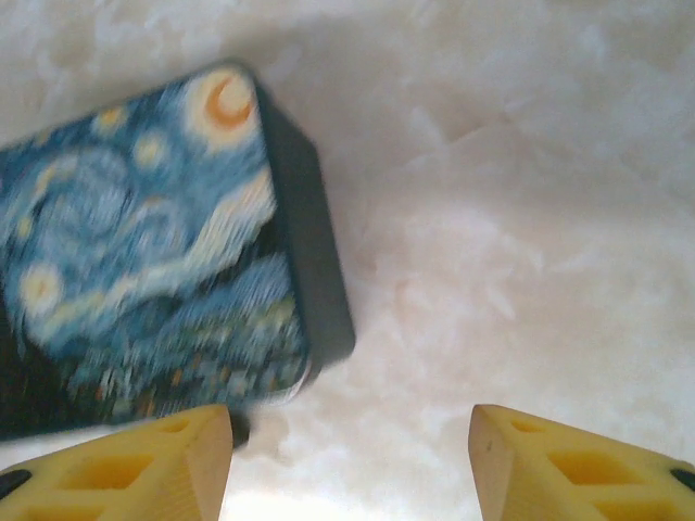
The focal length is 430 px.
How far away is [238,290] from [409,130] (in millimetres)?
124

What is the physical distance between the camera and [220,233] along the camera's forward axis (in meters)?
0.158

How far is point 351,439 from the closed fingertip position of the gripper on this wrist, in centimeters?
13.4

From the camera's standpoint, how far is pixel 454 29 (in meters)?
0.217

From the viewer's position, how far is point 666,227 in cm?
18.7

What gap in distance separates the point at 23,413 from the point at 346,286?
151 millimetres

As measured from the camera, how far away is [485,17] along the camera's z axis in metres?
0.213

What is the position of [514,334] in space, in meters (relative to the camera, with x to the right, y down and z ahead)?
(0.078, 0.033, 0.200)

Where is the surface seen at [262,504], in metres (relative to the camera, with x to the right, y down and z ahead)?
(-0.046, 0.128, 0.226)

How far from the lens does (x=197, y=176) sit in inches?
6.39

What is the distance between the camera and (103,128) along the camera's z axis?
0.574ft

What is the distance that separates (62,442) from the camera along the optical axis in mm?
261

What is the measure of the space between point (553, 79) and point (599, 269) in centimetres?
9.3

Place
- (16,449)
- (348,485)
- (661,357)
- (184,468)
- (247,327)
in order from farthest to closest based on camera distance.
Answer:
1. (16,449)
2. (348,485)
3. (661,357)
4. (247,327)
5. (184,468)

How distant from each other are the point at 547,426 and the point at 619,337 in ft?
0.454

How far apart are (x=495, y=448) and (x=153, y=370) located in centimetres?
13.1

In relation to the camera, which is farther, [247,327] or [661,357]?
[661,357]

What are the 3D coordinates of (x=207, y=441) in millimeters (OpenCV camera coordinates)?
(-26, 33, 79)

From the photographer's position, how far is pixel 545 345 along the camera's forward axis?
19.6 centimetres

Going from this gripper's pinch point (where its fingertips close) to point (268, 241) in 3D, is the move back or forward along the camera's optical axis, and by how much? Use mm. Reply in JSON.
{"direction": "forward", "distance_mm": 60}

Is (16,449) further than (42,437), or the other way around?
(16,449)

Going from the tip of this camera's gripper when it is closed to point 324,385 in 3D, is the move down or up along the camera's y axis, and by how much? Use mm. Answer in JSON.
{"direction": "down", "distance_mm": 27}

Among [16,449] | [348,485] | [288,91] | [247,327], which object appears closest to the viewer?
[247,327]

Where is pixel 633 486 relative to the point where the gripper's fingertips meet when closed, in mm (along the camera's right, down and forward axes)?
(40, -4, -33)

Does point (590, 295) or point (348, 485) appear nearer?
point (590, 295)

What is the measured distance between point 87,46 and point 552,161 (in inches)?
11.60

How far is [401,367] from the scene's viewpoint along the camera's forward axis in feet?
0.697
